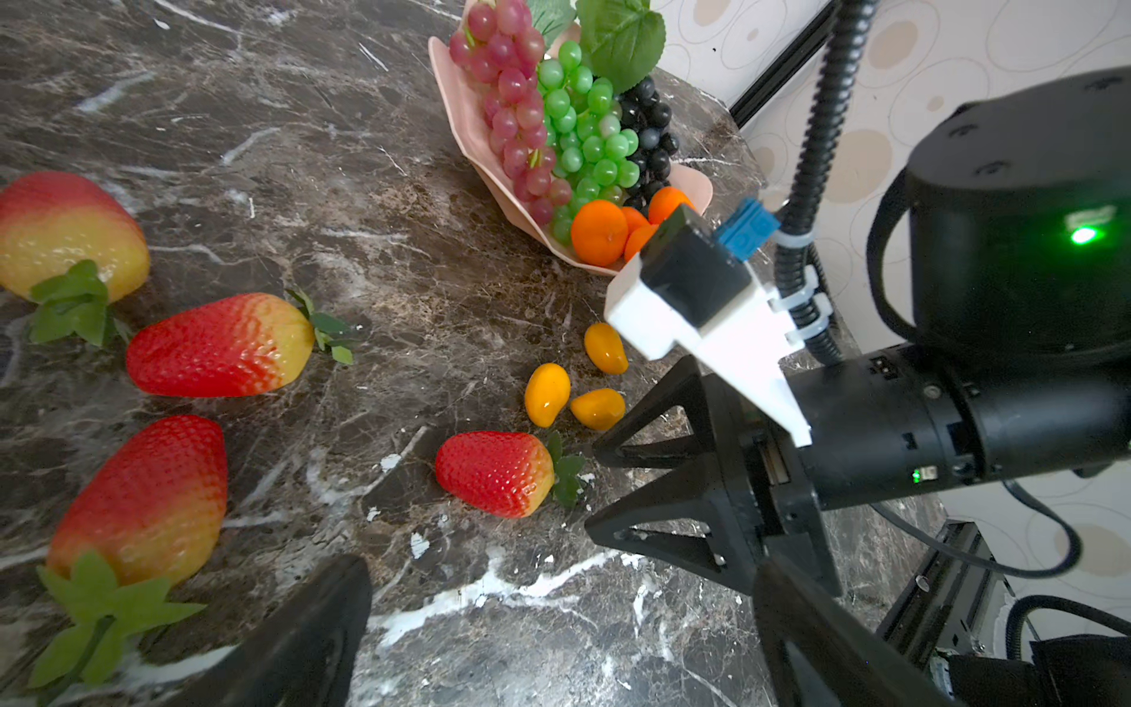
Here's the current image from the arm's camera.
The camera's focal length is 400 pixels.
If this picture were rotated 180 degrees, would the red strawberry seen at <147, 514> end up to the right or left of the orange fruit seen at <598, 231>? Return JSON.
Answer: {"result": "right"}
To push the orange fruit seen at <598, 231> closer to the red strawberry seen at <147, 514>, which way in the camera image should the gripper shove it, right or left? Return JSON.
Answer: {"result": "left"}
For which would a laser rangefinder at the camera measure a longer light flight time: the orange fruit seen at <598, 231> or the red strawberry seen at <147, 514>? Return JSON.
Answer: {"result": "the orange fruit"}
